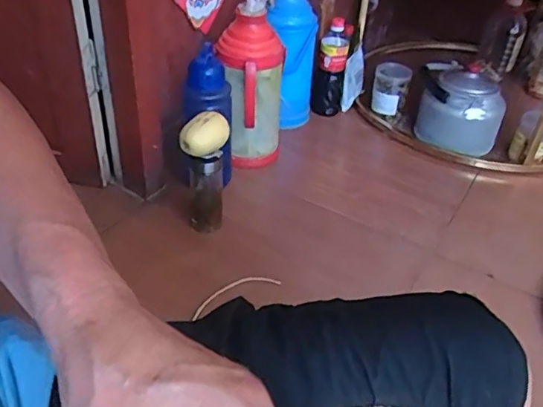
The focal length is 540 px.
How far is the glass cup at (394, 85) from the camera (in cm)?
151.3
